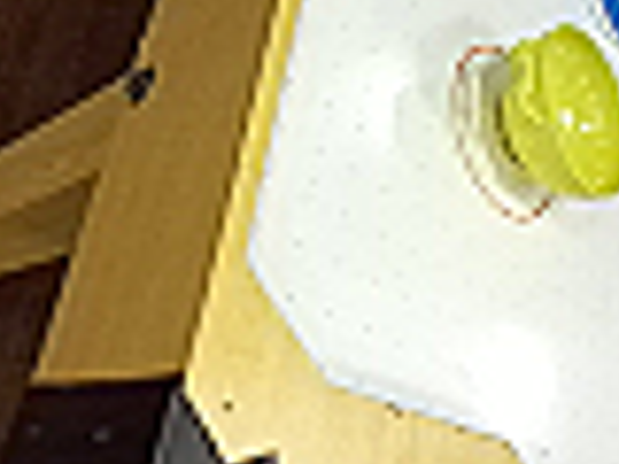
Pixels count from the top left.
Out of the point at x=235, y=104 and the point at x=42, y=3, which is closer in?
Answer:
The point at x=235, y=104 sits closer.
Say the depth of the point at x=328, y=143. (in inches) Round it.
Answer:
Maybe 14 inches.
Is the point at x=530, y=421 located more distant from the camera compared to the point at x=383, y=266?
Answer:
yes
what is distance of the point at x=359, y=259 to the camera
(in inches) Round it.
Answer:
The camera is 14 inches from the point at x=359, y=259.
I need to know: is the point at x=259, y=11 over 30 inches from the camera?
Answer:
no
Estimate the distance that separates the point at x=235, y=104 and the point at x=530, y=421. (in inches) Round it.
Answer:
~11 inches
How far from the point at x=259, y=11 is the point at x=328, y=143? (in inches) Round it.
Answer:
It comes to 3 inches.
